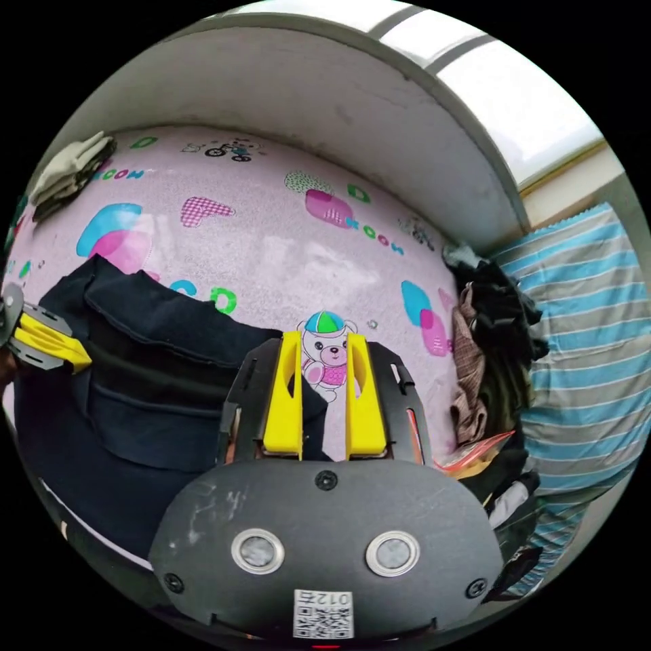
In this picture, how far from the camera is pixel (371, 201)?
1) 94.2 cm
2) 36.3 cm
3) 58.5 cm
3)
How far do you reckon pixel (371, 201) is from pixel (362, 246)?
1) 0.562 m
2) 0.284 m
2)
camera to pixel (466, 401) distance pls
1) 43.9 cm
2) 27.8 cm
1)
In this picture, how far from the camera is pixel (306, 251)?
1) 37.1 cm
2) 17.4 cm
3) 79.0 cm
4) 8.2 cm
1)
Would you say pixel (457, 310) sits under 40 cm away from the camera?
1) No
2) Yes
1)
